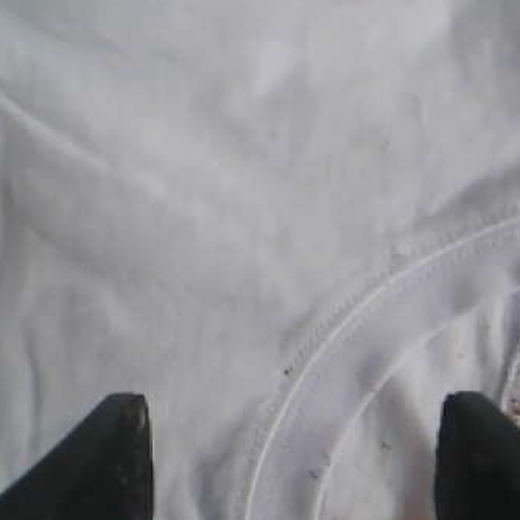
EE vertical move in image to aim at the white T-shirt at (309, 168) ... Up
end effector approach offset of the white T-shirt ... 3.4 inches
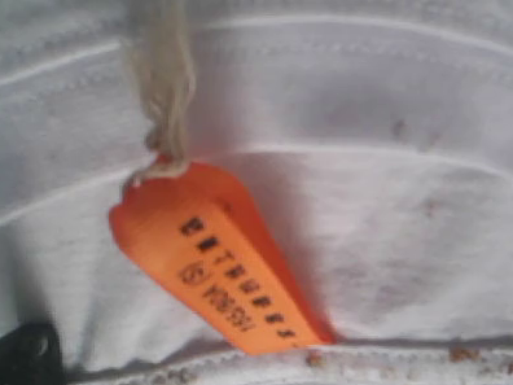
EE vertical move in image to aim at the white T-shirt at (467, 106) ... Up
